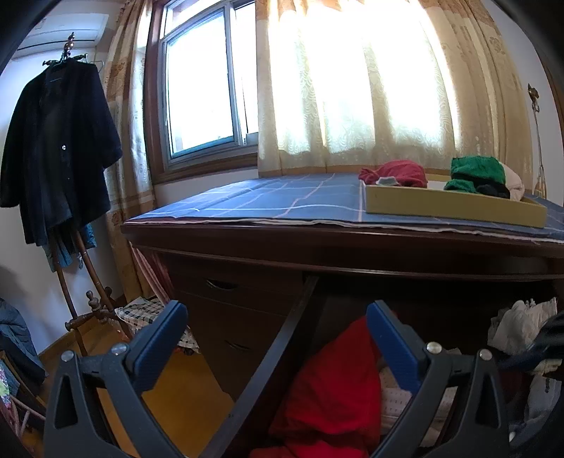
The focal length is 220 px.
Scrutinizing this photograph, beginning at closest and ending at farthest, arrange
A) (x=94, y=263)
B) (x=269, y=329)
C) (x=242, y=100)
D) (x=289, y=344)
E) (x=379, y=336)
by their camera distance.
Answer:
(x=379, y=336) < (x=289, y=344) < (x=269, y=329) < (x=242, y=100) < (x=94, y=263)

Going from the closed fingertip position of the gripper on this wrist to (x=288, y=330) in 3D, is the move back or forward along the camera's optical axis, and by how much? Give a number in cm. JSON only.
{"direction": "forward", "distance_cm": 4.6}

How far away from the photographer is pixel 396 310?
27.5 centimetres

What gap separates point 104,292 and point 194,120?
1.060 meters

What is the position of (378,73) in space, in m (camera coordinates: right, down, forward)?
(0.339, -0.555, 0.494)

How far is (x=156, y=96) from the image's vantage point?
3.310 feet

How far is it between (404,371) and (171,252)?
0.347m

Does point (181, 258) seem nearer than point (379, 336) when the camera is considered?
No

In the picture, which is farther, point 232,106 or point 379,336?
point 232,106

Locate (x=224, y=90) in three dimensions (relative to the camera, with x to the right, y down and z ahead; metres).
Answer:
(-0.257, -0.761, 0.872)

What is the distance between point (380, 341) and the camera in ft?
0.298

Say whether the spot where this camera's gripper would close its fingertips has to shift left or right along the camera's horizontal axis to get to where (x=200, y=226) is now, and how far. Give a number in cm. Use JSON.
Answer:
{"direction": "left", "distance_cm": 9.8}

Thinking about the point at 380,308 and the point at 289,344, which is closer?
the point at 380,308

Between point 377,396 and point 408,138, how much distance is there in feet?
2.431

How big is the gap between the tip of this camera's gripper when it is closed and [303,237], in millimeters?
100

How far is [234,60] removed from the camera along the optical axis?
0.764 m

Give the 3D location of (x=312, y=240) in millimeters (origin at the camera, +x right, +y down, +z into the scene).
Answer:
(37, 0, 216)

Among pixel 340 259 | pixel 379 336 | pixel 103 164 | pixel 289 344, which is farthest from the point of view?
pixel 103 164

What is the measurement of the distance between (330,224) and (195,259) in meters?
0.251

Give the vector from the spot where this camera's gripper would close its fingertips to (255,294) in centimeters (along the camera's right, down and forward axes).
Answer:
(-3.2, 4.9, 20.3)

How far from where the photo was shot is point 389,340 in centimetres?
8.2

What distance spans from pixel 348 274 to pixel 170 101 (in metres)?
1.429

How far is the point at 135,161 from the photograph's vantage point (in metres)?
1.015

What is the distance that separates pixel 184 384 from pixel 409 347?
39.51 inches

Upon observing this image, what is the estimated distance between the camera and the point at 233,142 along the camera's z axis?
3.087 ft

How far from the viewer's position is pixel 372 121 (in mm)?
591

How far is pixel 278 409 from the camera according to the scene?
5.63 inches
